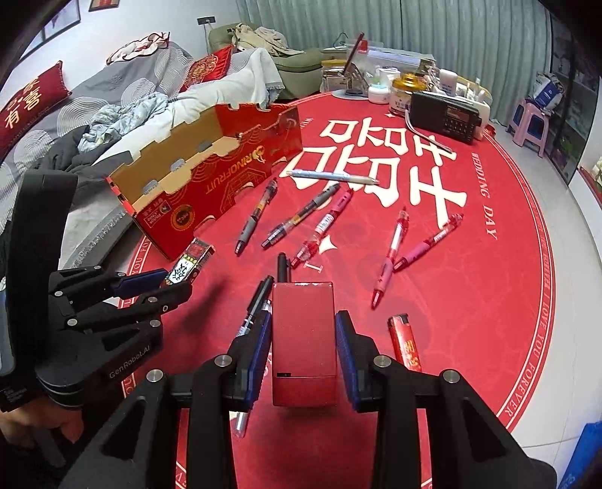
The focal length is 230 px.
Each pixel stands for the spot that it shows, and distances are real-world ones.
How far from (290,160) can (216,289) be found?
25.2cm

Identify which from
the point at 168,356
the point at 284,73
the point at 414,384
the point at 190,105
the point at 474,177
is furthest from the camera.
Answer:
the point at 284,73

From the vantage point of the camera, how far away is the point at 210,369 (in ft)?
0.227

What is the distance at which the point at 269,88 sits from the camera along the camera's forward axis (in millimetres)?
1304

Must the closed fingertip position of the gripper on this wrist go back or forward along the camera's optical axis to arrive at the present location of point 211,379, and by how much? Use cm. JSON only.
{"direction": "back", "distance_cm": 6.5}

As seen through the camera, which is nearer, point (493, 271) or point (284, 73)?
point (493, 271)

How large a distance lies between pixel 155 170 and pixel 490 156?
72.3 centimetres

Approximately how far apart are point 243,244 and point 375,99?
22.20 inches

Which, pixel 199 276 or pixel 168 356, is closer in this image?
pixel 168 356

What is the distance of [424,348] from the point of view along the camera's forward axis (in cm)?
17.7

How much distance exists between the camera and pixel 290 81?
140.2 centimetres

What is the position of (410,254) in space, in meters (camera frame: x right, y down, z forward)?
(0.112, -0.003, 0.225)

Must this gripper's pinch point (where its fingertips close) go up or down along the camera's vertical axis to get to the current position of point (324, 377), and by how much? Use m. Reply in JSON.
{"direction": "down", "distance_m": 0.023}

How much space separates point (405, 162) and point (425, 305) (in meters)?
0.254

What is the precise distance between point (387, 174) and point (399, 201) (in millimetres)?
62

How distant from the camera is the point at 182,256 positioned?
191mm

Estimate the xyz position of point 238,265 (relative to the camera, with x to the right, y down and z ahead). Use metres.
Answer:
(-0.073, 0.010, 0.255)

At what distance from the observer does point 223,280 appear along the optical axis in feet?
0.807

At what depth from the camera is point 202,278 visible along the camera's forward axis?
25.1 cm

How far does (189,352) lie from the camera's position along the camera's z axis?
0.655 ft

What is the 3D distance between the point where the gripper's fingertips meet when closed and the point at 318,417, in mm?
99

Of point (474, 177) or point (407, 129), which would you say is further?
point (407, 129)

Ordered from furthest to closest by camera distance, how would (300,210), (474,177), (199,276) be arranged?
1. (474,177)
2. (300,210)
3. (199,276)

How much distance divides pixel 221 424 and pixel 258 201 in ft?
0.984

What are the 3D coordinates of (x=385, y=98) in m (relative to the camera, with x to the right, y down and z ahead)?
(0.227, -0.439, 0.505)

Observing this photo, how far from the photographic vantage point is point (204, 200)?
0.889 feet

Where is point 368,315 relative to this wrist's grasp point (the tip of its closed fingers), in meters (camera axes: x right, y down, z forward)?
(0.059, 0.018, 0.075)
